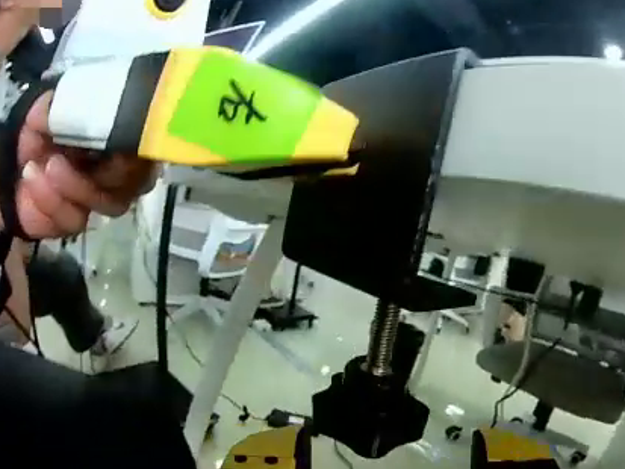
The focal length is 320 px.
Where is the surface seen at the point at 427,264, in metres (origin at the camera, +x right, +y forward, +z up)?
(0.963, 2.554, -0.242)

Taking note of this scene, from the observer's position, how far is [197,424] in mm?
696

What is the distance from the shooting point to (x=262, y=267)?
0.668m

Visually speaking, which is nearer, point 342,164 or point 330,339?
point 342,164

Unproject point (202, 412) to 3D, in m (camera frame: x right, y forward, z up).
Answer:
(-0.310, 0.693, -0.429)

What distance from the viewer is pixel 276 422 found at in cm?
95.0

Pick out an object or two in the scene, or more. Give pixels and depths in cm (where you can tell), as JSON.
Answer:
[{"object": "black knob", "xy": [370, 415], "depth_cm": 8.3}, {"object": "black clamp fixture", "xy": [388, 191], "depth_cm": 6.0}, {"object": "office chair", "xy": [571, 368]}]

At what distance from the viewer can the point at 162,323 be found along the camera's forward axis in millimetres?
897

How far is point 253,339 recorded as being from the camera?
5.502 ft

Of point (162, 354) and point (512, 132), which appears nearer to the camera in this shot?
point (512, 132)

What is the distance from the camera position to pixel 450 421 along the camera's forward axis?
1.047 meters

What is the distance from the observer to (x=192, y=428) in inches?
27.46

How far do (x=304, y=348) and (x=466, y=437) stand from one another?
981mm

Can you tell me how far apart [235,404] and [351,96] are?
3.928ft

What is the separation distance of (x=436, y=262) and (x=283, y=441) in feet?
8.191

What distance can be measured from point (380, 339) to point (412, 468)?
39.61 inches

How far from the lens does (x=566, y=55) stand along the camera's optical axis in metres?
2.022

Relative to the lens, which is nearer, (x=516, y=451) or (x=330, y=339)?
(x=516, y=451)
